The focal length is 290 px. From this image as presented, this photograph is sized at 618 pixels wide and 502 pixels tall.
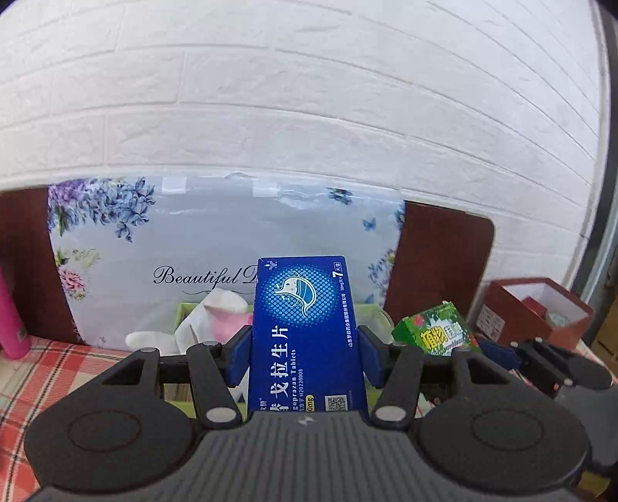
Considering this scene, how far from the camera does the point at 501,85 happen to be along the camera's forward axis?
335 mm

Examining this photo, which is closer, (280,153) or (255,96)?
(255,96)

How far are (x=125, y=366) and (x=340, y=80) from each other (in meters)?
0.359

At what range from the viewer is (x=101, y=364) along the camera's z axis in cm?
32.3

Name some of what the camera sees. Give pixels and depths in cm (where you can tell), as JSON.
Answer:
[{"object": "tall blue cardboard tablet box", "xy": [304, 336], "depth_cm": 13.0}, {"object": "pink bottle", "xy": [12, 324]}, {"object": "white glove", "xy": [216, 309], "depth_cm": 32.2}, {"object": "checked red tablecloth", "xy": [46, 370]}, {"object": "dark red open gift box", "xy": [537, 309]}, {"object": "lime-green open box", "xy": [185, 313]}]

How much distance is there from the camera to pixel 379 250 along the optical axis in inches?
15.23

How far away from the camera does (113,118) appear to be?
262 millimetres

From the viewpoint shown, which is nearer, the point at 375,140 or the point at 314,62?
the point at 314,62

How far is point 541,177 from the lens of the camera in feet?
1.414

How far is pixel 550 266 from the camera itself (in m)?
0.558

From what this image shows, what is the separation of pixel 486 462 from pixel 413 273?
1.325ft

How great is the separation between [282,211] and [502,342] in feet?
1.568

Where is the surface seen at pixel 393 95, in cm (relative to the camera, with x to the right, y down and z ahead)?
(11.7, -22.0, 32.2)

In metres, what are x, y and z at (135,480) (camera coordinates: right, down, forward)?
(-0.031, 0.041, 0.034)

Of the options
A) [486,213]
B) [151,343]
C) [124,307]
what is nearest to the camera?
[151,343]

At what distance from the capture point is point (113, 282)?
0.322 m

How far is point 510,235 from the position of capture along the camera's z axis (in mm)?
470

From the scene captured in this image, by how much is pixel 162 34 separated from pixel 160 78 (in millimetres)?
62
